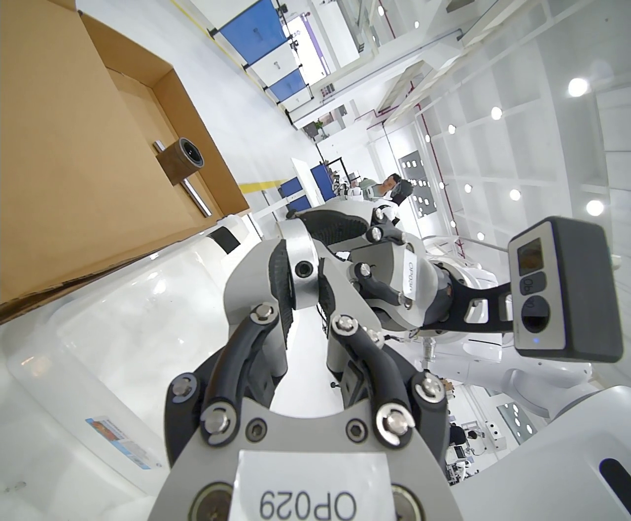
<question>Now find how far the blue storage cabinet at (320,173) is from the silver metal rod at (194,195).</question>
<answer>271.0 centimeters.</answer>
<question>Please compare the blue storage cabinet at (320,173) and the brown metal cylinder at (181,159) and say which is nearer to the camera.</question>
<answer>The brown metal cylinder.</answer>
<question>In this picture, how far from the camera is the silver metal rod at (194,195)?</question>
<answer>43.7 centimeters.</answer>
